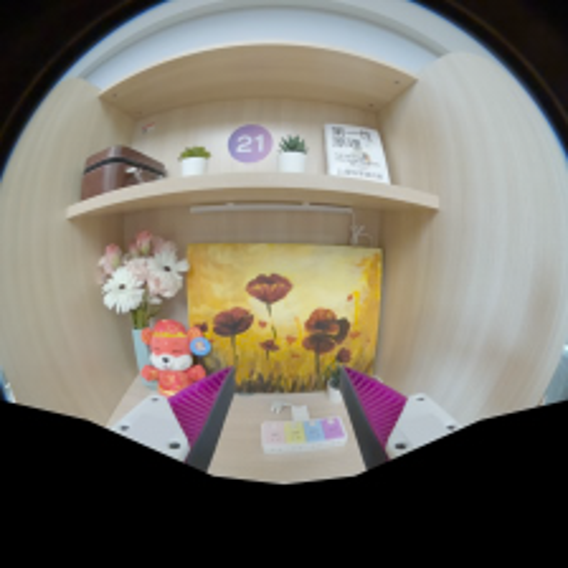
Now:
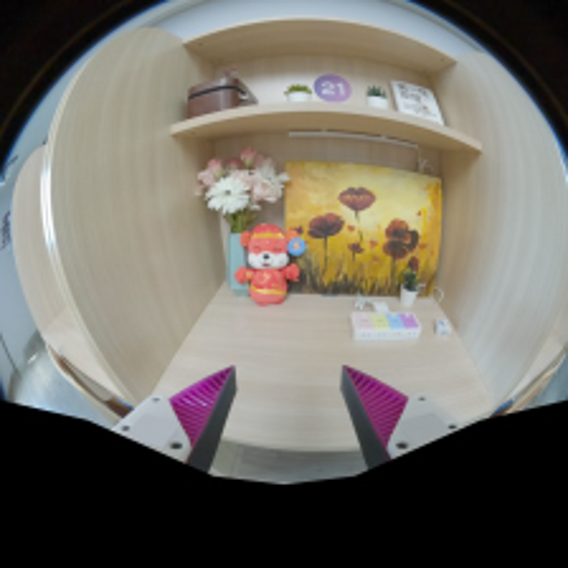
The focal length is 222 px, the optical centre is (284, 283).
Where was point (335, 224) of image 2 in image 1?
[244, 320]
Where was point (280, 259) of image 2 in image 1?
[181, 362]
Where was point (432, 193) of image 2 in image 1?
[368, 270]
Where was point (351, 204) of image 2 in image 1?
[261, 295]
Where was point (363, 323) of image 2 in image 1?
[274, 437]
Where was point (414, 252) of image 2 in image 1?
[344, 343]
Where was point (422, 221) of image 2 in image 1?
[353, 307]
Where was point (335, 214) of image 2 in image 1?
[243, 308]
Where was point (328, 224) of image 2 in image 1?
[235, 320]
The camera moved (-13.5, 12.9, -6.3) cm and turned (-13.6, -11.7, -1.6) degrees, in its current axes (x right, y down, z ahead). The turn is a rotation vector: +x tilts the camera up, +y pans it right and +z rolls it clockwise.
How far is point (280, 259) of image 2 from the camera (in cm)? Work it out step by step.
In image 1: (181, 362)
Lens distortion: too large to triangulate
Depth by eye ~ 59.9 cm
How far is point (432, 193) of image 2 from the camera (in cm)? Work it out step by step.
In image 1: (368, 270)
Lens distortion: too large to triangulate
Depth by eye ~ 52.6 cm
